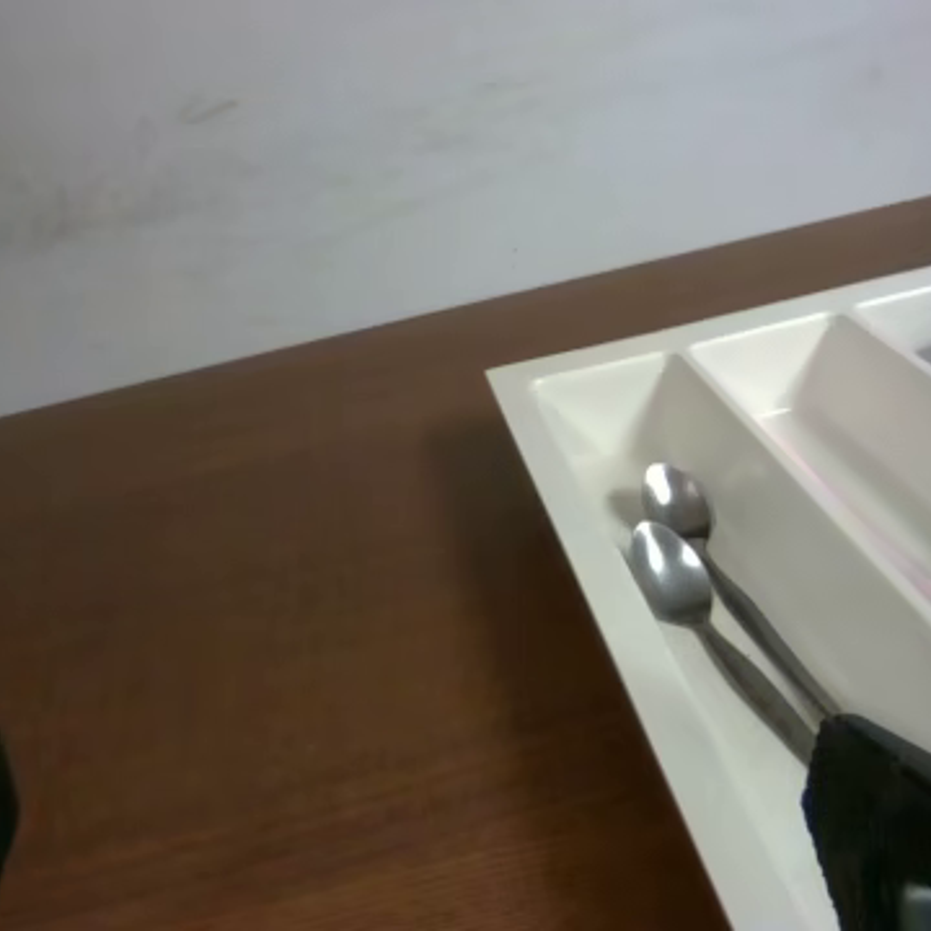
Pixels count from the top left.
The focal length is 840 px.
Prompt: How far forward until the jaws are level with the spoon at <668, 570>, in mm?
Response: Around 204 mm.

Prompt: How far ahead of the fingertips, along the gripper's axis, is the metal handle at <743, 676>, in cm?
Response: Around 16.5 cm.

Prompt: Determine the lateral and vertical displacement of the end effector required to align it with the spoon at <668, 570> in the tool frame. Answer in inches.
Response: Right: 3.9 in and down: 4.2 in.

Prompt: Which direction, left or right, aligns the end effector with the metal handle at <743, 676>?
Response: Right.

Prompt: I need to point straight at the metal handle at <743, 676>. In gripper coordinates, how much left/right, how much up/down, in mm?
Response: Right: 117 mm and down: 126 mm.

